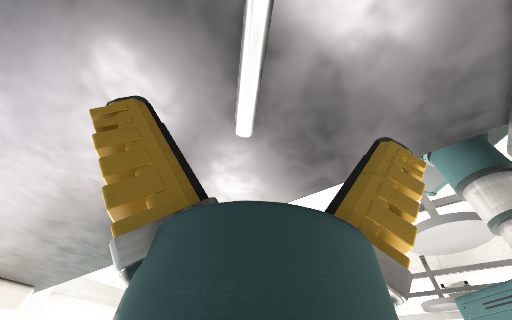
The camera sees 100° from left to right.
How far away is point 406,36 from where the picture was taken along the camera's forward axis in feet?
0.813

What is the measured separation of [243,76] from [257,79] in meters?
0.018

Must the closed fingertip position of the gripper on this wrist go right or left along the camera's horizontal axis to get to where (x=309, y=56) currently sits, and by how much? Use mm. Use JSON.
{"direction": "right", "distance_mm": 63}

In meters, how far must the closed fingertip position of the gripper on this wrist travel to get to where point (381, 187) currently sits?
0.061

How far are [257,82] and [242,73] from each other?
22 millimetres

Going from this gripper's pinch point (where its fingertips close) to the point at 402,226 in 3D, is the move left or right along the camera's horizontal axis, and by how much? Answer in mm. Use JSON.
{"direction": "right", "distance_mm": 44}

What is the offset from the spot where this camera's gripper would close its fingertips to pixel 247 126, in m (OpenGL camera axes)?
(-0.016, 0.039, -0.199)

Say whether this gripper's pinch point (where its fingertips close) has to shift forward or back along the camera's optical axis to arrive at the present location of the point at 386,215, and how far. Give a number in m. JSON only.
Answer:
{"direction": "back", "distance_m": 0.046}

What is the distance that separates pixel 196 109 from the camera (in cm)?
32.6

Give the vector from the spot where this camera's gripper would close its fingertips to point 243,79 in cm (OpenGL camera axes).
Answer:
(-1.9, 9.0, -15.1)

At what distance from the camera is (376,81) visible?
28.5 centimetres

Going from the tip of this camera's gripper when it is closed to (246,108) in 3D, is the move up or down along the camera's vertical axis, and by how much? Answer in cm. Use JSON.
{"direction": "up", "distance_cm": 6.0}

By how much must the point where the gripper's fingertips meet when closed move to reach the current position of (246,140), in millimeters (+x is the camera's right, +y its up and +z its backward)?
(-20, 22, -245)

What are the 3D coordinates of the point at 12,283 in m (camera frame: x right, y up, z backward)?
(-1.099, -0.558, -0.972)

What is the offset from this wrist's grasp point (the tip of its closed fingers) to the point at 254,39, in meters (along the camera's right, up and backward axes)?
(-0.005, 0.122, -0.119)

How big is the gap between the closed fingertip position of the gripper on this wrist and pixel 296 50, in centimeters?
19.6

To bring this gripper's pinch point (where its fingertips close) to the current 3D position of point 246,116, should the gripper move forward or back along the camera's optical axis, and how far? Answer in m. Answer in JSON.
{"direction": "forward", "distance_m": 0.187}

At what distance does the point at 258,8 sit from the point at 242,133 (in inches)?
6.24

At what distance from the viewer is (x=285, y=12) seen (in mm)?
237

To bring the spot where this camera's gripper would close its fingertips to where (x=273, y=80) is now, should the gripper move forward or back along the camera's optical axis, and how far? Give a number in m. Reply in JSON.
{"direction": "forward", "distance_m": 0.172}
